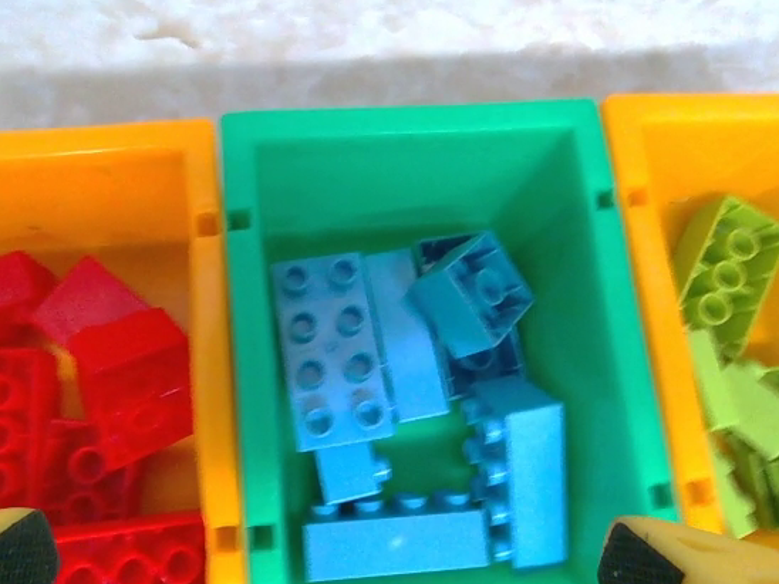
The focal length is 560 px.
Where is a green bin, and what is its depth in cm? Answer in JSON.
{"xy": [415, 127], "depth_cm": 17.2}
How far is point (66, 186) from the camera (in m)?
0.181
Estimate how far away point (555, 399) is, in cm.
18.7
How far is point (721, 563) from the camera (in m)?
0.073
